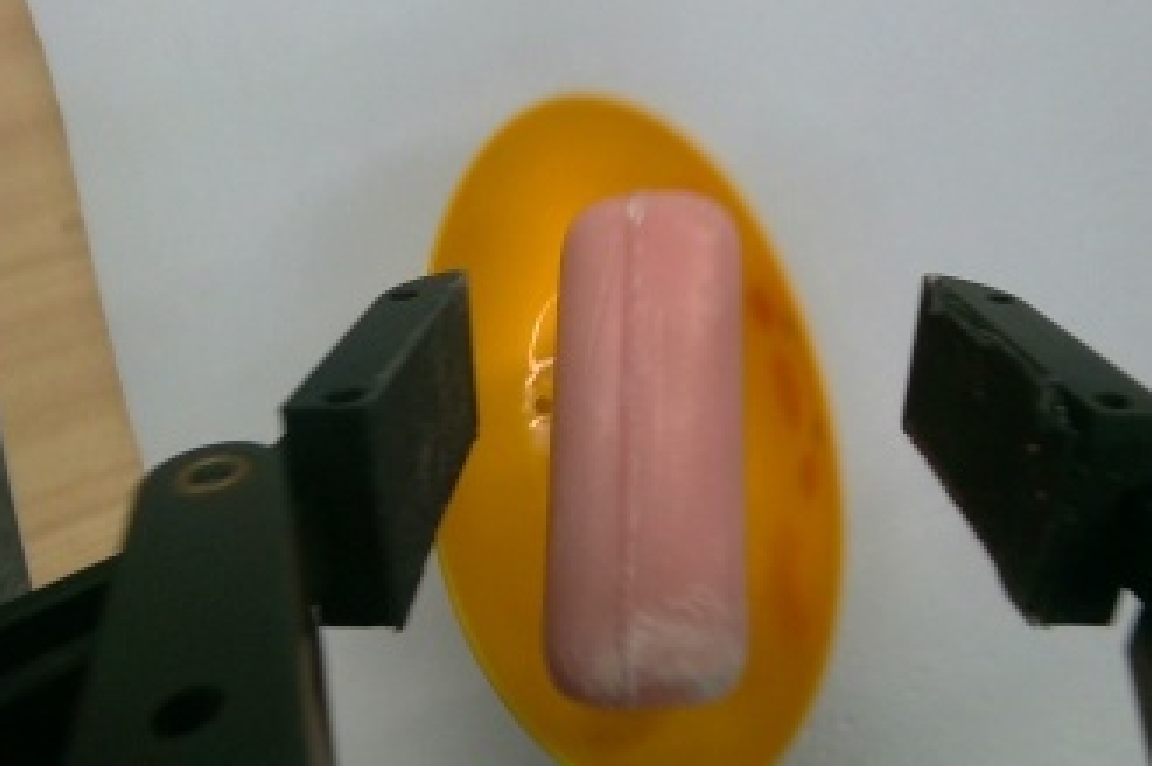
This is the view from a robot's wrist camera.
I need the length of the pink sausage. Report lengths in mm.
74
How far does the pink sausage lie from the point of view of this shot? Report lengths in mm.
106
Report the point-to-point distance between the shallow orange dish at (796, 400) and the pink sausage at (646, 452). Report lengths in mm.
46
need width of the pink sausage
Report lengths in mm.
28
